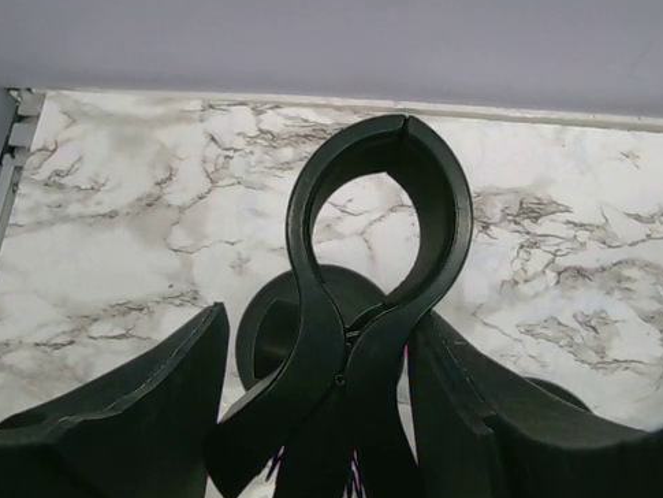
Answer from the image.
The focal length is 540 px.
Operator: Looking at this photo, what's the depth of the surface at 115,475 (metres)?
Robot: The depth is 0.073 metres.
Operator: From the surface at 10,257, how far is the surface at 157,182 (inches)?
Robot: Around 5.0 inches.
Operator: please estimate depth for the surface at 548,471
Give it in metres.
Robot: That's 0.053 metres.
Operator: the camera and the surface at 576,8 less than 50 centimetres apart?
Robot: Yes
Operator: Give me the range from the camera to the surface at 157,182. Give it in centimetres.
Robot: The depth is 43.0 centimetres.
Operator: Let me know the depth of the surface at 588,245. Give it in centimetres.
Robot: It's about 39.0 centimetres away.
